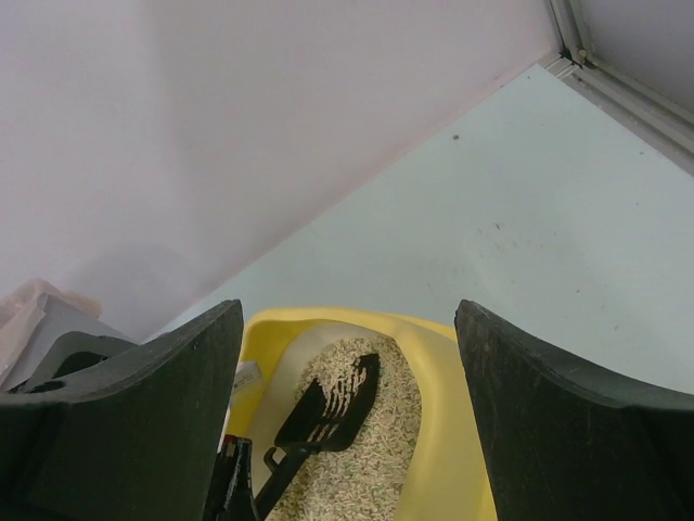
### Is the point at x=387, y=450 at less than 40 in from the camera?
Yes.

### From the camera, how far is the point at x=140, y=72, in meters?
0.548 m.

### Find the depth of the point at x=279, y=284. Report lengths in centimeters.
70.5 cm.

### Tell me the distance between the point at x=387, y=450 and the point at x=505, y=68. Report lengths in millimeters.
552 mm.

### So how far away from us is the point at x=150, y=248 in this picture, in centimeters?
75.7 cm.

